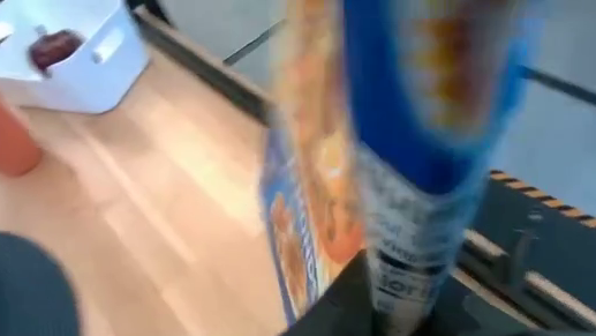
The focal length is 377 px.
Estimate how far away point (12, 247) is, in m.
0.387
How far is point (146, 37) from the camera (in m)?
0.563
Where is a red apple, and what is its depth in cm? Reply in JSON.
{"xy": [53, 50], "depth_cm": 43.5}
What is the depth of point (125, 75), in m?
0.497
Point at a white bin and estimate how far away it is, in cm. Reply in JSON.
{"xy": [90, 69], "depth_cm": 44.8}
